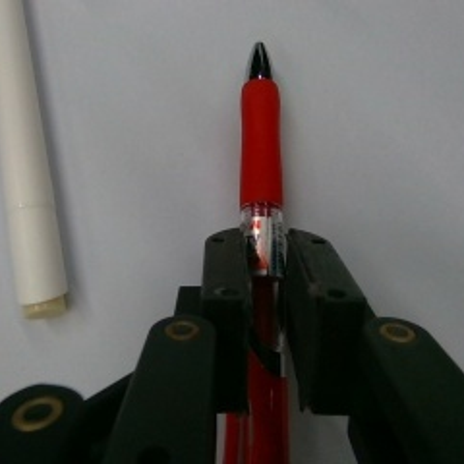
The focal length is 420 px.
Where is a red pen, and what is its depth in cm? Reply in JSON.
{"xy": [254, 430], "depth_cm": 8.6}
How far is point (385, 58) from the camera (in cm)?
13.9
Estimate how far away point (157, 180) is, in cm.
12.7
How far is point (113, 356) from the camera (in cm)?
11.2
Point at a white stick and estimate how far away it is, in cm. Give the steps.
Position in the image: (41, 285)
Edges: (1, 160), (45, 154)
Size in pixels = sqrt((45 - 1)**2 + (160 - 154)**2) = 44 px
Real size ~ 1.3 cm
Distance = focal length * real size / size in pixels = 420 * 1.3 / 44 = 12.4 cm
